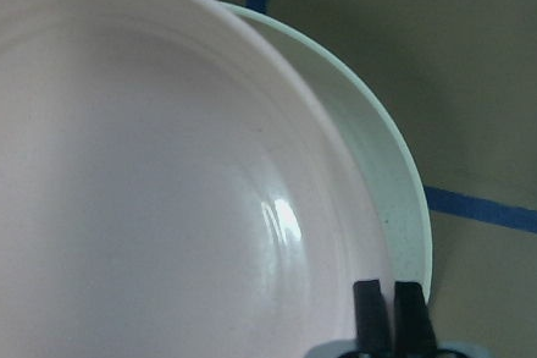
What's the left/right, up/down, in/out move that gets the jaws onto the white plate at (164, 225)?
[a] 0.07 m to the right; 0.01 m up; 0.04 m forward
[b] 0.07 m to the left; 0.01 m up; 0.04 m forward
b
